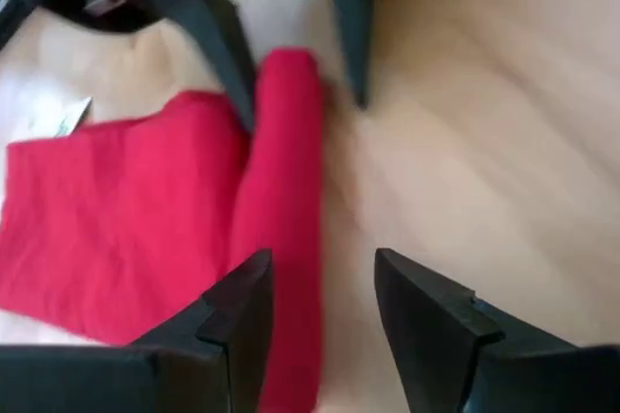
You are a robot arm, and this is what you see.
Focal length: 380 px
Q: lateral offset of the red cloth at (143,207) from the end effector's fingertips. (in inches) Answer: 3.5in to the left
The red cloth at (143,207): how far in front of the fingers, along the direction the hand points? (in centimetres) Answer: 9.0cm
